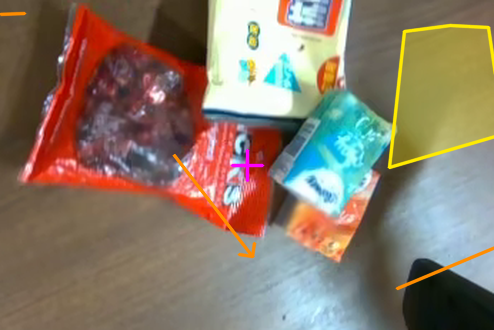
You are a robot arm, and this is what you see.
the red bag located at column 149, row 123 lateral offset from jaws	Left 2 cm.
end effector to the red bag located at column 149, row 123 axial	19 cm.
